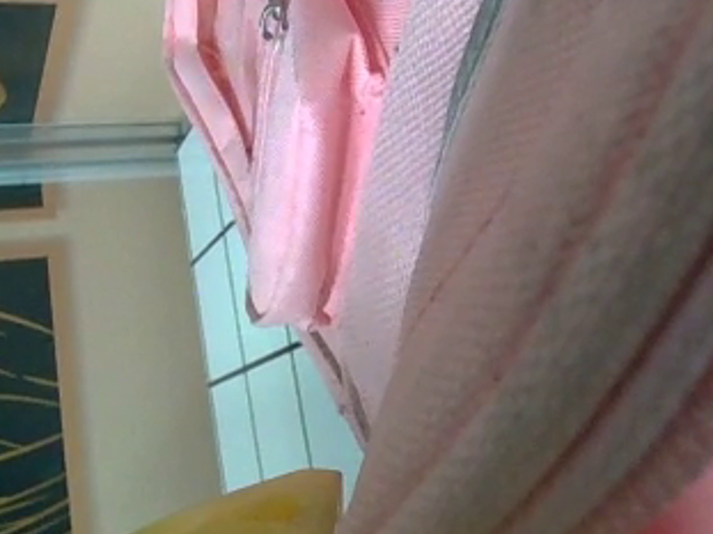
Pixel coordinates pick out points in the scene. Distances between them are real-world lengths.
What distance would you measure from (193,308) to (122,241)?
86 mm

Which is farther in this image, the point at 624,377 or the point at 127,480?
the point at 127,480

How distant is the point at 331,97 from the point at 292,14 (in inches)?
0.95

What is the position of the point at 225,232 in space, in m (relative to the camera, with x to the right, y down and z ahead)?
(-0.095, -0.026, 0.659)

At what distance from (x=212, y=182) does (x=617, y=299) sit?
2.082 ft

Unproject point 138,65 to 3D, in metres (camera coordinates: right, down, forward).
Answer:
(-0.166, -0.154, 0.675)

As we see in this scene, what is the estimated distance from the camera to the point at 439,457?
0.066m

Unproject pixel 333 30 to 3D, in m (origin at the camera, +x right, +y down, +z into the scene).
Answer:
(-0.005, -0.054, 0.203)

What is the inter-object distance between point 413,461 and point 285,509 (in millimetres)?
19

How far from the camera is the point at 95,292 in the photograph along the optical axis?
78.3cm

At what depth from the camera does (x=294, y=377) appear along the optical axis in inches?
21.76

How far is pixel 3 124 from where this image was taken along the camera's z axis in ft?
2.449

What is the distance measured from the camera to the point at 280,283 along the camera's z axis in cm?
24.9

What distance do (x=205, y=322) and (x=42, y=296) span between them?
0.495ft

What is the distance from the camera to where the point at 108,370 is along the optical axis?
774mm

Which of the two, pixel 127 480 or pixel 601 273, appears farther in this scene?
pixel 127 480

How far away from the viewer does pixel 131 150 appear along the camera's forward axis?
801 millimetres

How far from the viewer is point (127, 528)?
0.754m

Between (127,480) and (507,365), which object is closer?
(507,365)

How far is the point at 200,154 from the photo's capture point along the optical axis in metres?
0.700

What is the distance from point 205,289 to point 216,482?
0.564ft
